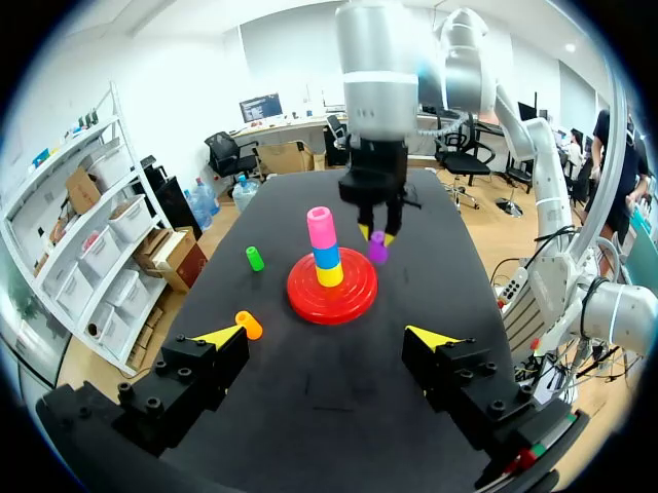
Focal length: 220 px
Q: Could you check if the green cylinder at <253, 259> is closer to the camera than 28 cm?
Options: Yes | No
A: No
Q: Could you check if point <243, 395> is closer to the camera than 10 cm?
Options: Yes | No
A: No
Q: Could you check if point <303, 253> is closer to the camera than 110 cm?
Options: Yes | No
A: Yes
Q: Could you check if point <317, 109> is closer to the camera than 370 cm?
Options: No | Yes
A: Yes
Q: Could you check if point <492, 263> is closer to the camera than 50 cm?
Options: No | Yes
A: No
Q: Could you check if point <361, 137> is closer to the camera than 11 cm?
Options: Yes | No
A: No
